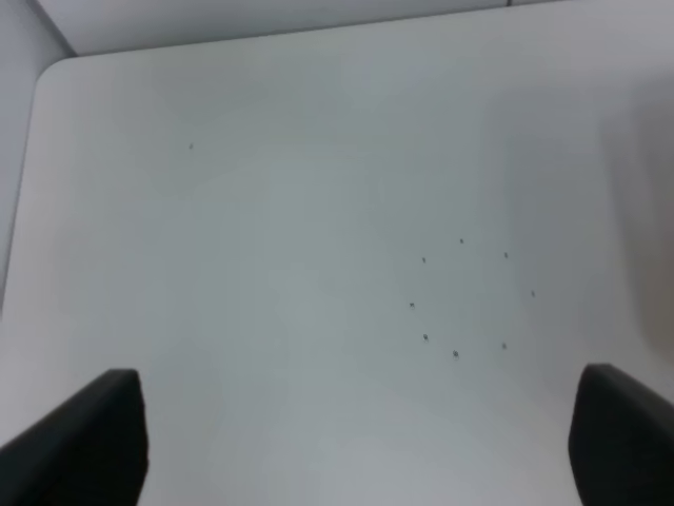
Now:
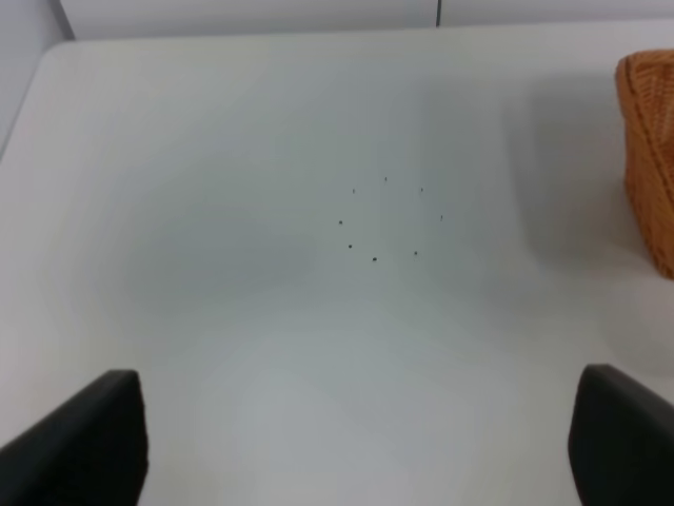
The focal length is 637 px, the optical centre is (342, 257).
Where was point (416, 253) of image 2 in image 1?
[502, 344]
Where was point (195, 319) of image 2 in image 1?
[256, 442]
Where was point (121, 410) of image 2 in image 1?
on the gripper
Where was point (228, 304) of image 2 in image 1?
[290, 420]
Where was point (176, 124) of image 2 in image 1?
[205, 172]
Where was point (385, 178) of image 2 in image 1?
[458, 237]
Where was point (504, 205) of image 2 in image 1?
[606, 270]
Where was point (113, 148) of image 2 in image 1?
[137, 209]
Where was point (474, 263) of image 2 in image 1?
[573, 355]
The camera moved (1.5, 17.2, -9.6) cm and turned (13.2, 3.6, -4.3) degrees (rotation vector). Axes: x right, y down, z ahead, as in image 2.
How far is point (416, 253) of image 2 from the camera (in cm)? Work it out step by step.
Same point in image 1: (502, 344)
Lens distortion: small
Corrected for the turn = (502, 344) rotated by (-13.2, -3.6, 4.3) degrees = (456, 510)
Shift in y = 510 - 253 = 257 px
Pixels from centre = 510 - 257 = 253 px
Depth = (focal length * move down - pixels from centre * move ahead) / shift = (637 * 17.2 - 253 * (-9.6)) / 257 = (10956.4 - (-2428.8)) / 257 = 13385.2 / 257 = 52.1 cm
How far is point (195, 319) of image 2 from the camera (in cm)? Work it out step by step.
Same point in image 1: (256, 442)
Lens distortion: small
Corrected for the turn = (256, 442) rotated by (-13.2, -3.6, 4.3) degrees = (183, 609)
Shift in y = 609 - 319 = 290 px
Pixels from centre = 609 - 257 = 352 px
Depth = (focal length * move down - pixels from centre * move ahead) / shift = (637 * 17.2 - 352 * (-9.6)) / 290 = (10956.4 - (-3379.2)) / 290 = 14335.6 / 290 = 49.4 cm
